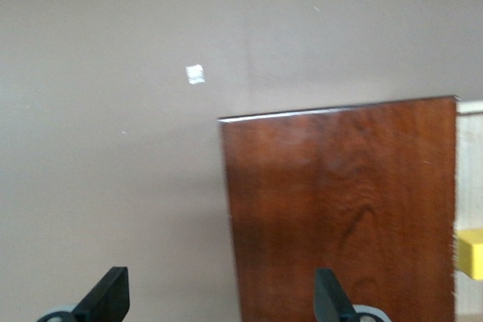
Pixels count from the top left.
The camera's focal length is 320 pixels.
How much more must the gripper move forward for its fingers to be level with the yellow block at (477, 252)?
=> 23.7 centimetres
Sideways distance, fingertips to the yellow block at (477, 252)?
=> right: 31.9 centimetres
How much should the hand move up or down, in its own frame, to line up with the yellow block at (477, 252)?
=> down: 7.7 centimetres
